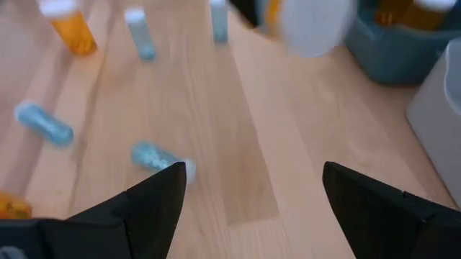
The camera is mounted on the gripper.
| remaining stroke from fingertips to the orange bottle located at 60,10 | 24.1 centimetres |
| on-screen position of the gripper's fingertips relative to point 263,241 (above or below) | above |
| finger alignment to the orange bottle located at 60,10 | 23.4 centimetres left, then 9.7 centimetres up |
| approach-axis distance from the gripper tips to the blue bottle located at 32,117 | 14.3 centimetres |
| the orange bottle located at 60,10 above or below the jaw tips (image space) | above |
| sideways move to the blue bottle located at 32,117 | 22.6 centimetres left |
